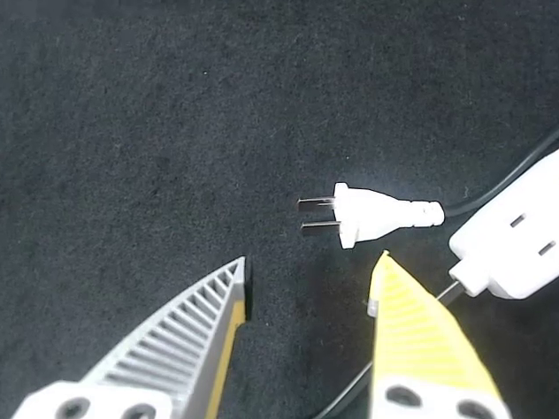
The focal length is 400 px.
### Depth to the white two-prong plug seen at (371, 215), please.
[A] 15 centimetres [B] 9 centimetres [C] 6 centimetres
A

### Estimate the distance between the camera and the point at (287, 323).
[A] 15 centimetres [B] 33 centimetres
A

### Please report the distance between the lens and the point at (348, 157).
[A] 16 centimetres [B] 32 centimetres [C] 62 centimetres
A

### Does the point at (254, 325) or the white outlet socket seen at (513, 237) sit farther from the camera?
[A] the point at (254, 325) [B] the white outlet socket seen at (513, 237)
A

### From the camera, how far is the point at (556, 286)?
[A] 8 centimetres [B] 4 centimetres [C] 15 centimetres [D] 27 centimetres
C

### Estimate the camera's range to the point at (106, 180).
[A] 25 centimetres [B] 37 centimetres [C] 53 centimetres [D] 18 centimetres
D

